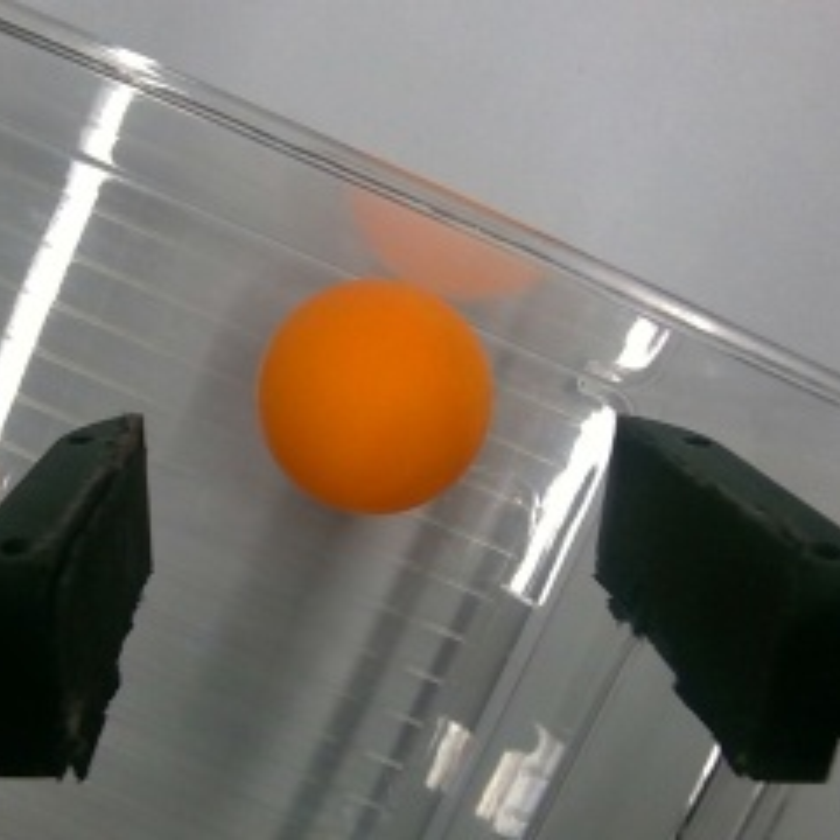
- From this photo, how wide is the orange ball? Tell me briefly.
- In reality, the orange ball is 3.9cm wide.
- How far from the camera would you say the orange ball is? Tell me briefly.
- The orange ball has a depth from the camera of 12.1cm.
